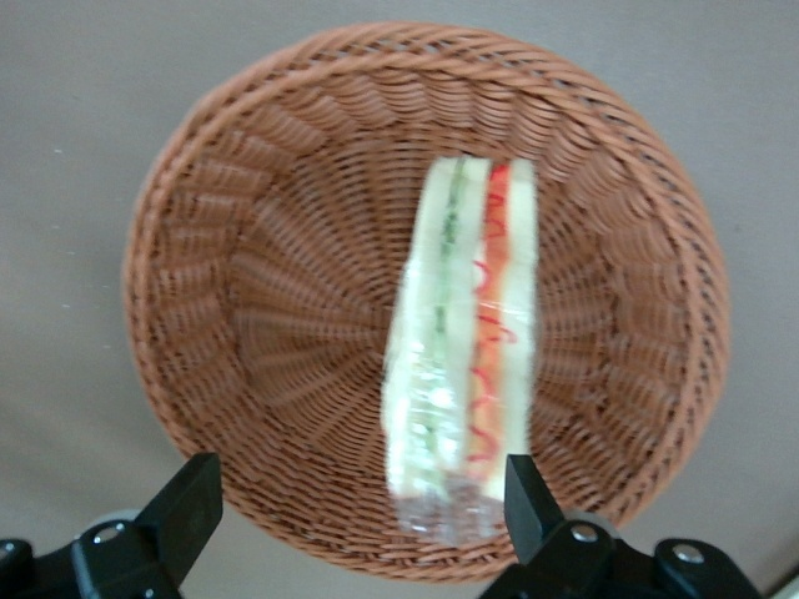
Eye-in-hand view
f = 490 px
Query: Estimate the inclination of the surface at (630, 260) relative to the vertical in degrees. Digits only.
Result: 29
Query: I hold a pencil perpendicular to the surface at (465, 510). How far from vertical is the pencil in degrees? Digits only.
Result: 22
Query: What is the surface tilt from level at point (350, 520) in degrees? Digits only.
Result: 54
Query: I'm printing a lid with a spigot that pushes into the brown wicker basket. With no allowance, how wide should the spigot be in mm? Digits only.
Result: 269
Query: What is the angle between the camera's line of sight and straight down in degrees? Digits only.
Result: 20
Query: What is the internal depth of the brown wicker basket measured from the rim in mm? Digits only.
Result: 44
